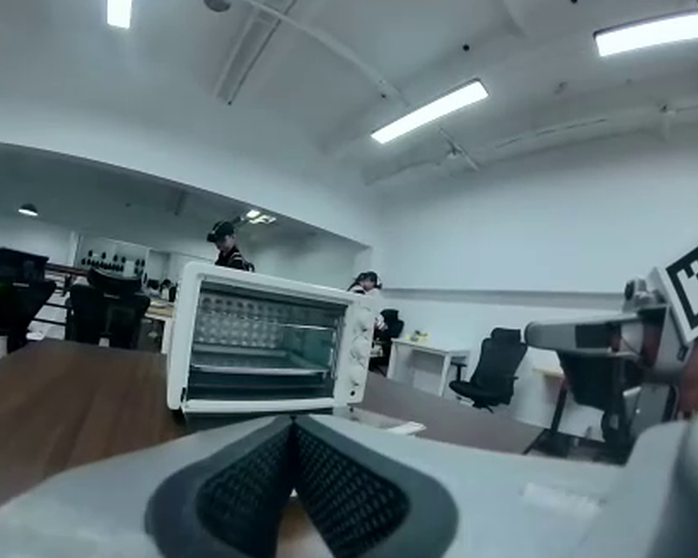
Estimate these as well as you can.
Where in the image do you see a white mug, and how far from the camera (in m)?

I don't see a white mug.

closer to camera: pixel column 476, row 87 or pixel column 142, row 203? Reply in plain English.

It's pixel column 476, row 87.

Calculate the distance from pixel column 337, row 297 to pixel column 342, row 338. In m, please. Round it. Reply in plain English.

Looks like 0.1 m.

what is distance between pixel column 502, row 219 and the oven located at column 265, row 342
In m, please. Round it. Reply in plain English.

About 3.0 m apart.

